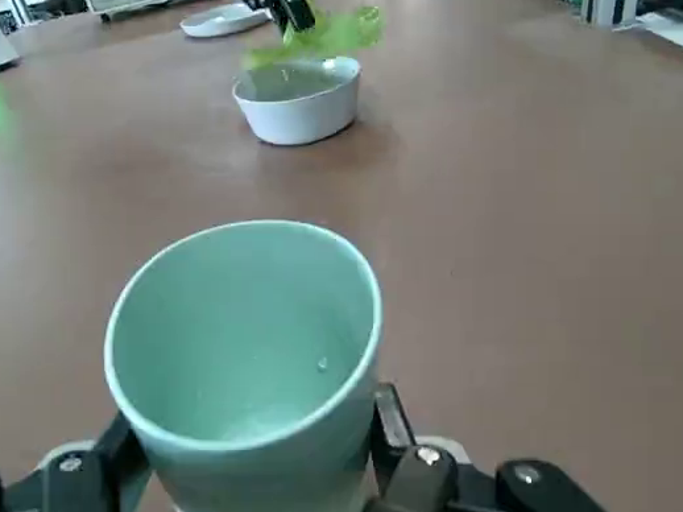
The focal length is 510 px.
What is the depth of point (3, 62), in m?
1.00
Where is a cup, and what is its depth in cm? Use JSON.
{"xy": [239, 350], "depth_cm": 16.1}
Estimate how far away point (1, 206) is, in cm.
46.9
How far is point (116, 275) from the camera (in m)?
0.34
